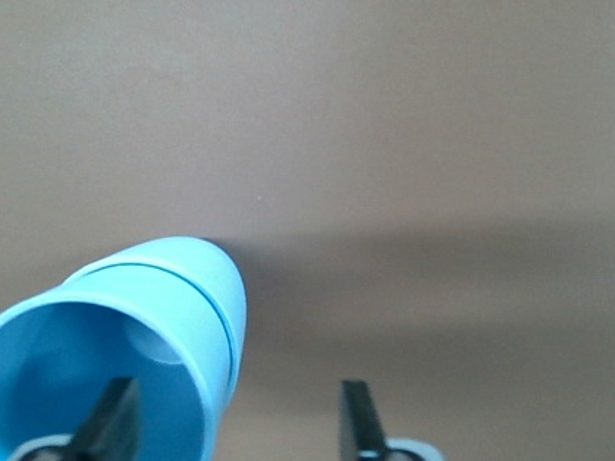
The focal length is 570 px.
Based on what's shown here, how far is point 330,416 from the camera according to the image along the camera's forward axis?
0.327 metres

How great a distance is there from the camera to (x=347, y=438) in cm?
14.3

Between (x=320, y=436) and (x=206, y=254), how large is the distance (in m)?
0.130

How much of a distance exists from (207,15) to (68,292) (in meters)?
0.184

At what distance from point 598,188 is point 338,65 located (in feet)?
0.498

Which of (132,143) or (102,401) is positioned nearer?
(102,401)

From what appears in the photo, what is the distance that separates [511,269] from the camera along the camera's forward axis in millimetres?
313

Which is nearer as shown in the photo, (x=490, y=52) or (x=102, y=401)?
(x=102, y=401)

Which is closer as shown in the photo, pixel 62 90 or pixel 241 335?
pixel 241 335

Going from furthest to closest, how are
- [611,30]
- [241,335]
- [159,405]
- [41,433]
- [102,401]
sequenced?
1. [611,30]
2. [241,335]
3. [159,405]
4. [41,433]
5. [102,401]

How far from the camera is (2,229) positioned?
12.42 inches

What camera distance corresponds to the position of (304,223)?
312 mm

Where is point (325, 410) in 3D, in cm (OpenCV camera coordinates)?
(1.0, 10.2, 32.7)

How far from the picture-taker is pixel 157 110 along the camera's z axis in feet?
0.997

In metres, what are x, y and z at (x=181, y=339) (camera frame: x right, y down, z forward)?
(-0.038, 0.033, 0.171)

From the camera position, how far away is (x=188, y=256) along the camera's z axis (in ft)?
0.841

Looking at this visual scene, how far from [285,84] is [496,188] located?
12.5 centimetres

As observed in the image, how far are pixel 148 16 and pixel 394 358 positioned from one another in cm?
23.0

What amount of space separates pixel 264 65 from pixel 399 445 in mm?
224

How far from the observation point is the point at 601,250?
1.018 feet

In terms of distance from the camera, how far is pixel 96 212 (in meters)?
0.313

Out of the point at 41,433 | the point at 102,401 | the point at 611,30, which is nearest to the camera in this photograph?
the point at 102,401

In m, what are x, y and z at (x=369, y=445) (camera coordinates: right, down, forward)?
(0.013, 0.046, 0.125)
